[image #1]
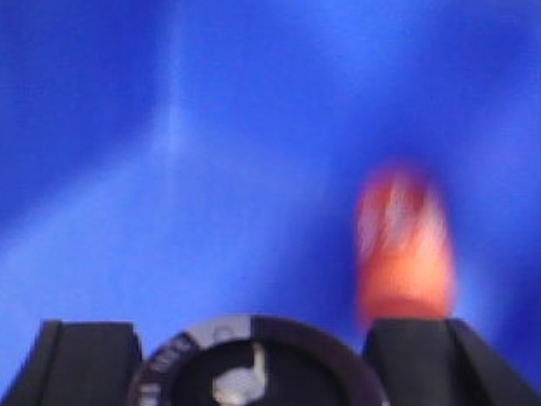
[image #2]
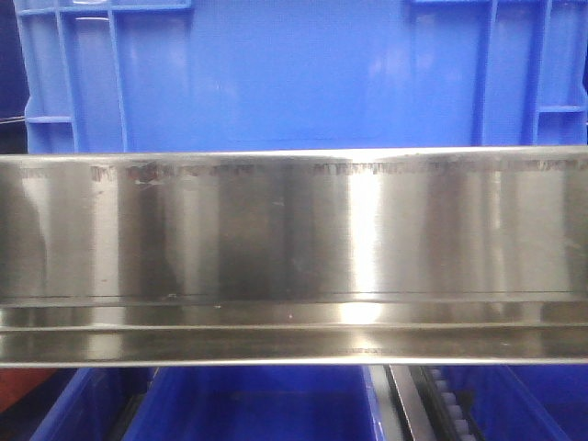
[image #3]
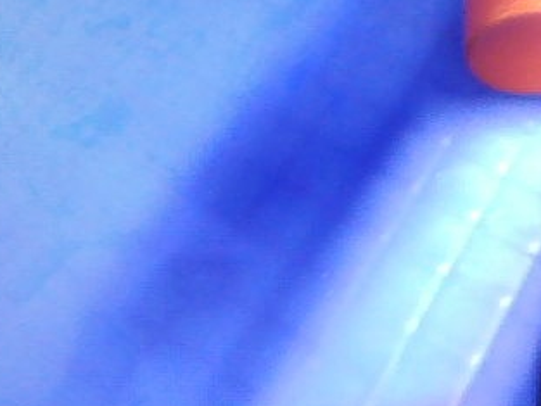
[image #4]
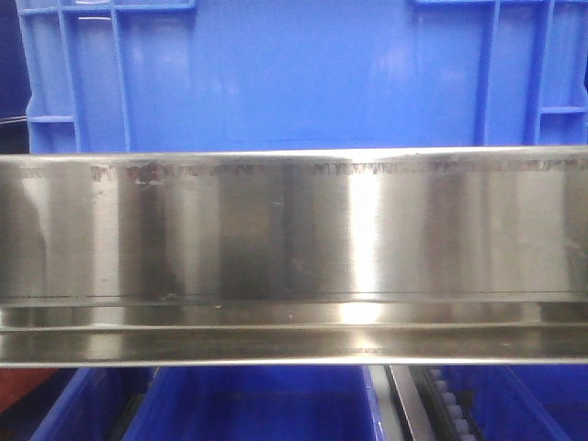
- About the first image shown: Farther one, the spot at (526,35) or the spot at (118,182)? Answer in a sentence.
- The spot at (118,182) is more distant.
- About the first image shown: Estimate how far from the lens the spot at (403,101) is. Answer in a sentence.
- I'd estimate 43.0 centimeters.
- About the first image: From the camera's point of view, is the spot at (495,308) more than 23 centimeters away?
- yep
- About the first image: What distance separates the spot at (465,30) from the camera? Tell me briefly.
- About 39.4 centimeters from the camera.
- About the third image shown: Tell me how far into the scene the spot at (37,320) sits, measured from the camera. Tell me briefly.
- About 27.3 centimeters.
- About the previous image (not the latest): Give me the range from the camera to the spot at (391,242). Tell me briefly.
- 28.0 centimeters, roughly.
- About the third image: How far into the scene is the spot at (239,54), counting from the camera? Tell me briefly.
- Somewhere near 32.4 centimeters.
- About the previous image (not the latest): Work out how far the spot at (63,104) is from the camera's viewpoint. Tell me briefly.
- 31.3 centimeters.
